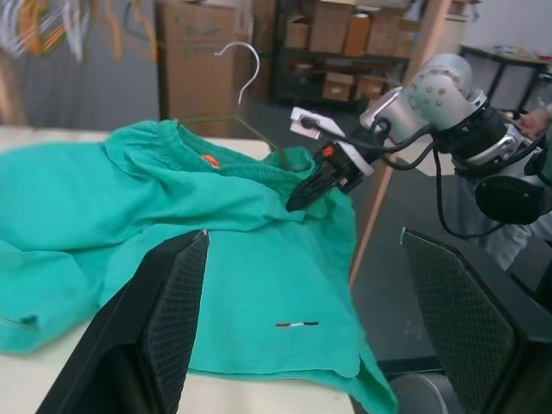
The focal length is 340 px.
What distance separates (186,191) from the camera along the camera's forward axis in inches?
14.94

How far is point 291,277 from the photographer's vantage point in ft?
1.09

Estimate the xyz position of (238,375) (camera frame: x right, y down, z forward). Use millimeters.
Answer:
(-28, 120, 241)

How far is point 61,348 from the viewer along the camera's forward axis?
238 millimetres

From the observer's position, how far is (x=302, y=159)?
46.2cm

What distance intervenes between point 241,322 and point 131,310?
0.23 metres

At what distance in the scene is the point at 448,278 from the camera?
0.258 feet

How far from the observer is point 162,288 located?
0.226ft

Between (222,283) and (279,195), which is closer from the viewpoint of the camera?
(222,283)

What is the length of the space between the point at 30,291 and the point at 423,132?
0.39 metres

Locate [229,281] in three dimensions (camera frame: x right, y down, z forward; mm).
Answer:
(-44, 68, 313)

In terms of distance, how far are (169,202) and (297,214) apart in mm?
149

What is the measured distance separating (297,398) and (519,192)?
27.4 centimetres

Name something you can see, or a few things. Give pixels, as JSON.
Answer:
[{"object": "thin wire hanger", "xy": [256, 64]}]

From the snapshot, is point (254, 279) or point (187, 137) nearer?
point (254, 279)

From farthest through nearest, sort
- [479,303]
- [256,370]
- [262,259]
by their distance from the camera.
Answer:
[262,259]
[256,370]
[479,303]

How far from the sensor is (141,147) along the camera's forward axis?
41.5cm

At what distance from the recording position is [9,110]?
58.0cm
